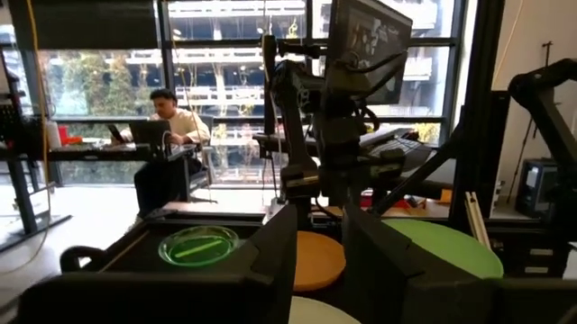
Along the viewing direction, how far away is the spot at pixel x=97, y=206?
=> 2.97 m
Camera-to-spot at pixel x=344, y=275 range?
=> 0.53 m
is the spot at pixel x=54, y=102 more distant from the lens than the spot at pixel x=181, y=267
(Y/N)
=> Y
